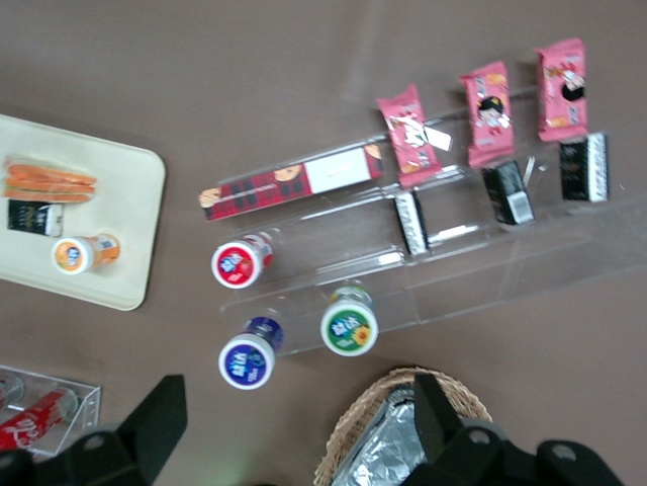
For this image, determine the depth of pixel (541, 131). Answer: 516 millimeters
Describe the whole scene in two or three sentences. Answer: A clear, compartmented tray on a grey-brown surface holds pink packets, dark boxes with white striped sides, a red plaid box and small white-lidded containers. A pale tray on the left carries an orange-coloured packaged item, a dark box and an orange-and-white container. Along the bottom are a clear bin with red cans or bottles, a wicker basket with a silvery package, and two black gripper parts.
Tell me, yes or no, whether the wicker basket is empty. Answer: No, it holds a silvery package.
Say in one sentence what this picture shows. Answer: A tilted view from above a robot's gripper shows packaged snacks and small round containers arranged on and around clear and pale trays on a grey-brown surface.
